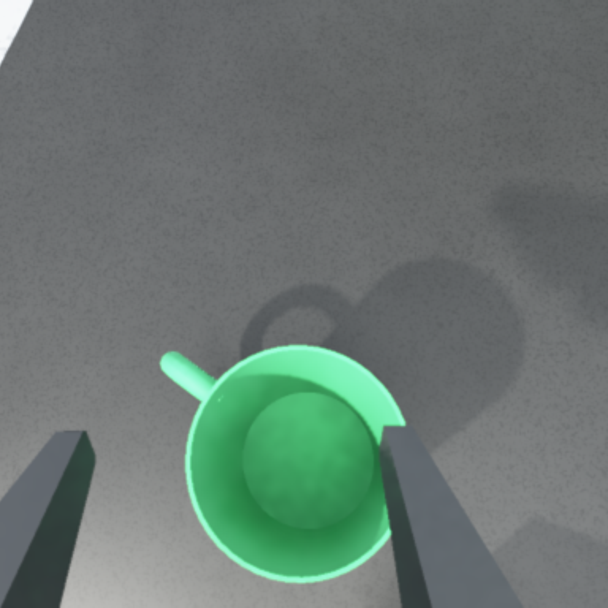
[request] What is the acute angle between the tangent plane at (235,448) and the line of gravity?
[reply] 6°.
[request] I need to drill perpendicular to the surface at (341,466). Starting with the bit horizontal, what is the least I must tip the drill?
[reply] 90°.
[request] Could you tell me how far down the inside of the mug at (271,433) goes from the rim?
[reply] 77 mm.
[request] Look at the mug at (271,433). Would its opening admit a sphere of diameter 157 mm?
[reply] Nope.
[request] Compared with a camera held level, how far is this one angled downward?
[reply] 73°.
